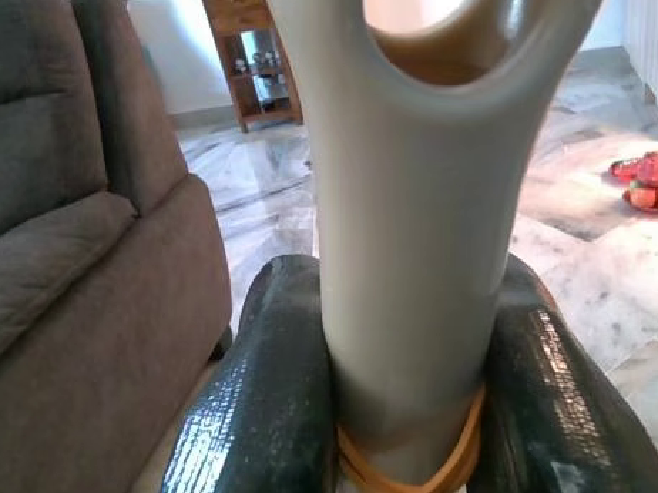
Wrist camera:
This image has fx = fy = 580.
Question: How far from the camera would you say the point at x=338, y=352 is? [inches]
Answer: 2.7in.

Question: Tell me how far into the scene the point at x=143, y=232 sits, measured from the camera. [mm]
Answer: It's roughly 1035mm from the lens.

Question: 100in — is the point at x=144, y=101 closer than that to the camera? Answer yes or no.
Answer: Yes

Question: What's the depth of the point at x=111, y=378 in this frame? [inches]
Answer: Estimated at 37.2in.

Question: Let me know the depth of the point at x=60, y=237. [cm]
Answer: 90.2cm or so.

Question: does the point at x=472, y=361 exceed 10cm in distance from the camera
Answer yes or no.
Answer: No

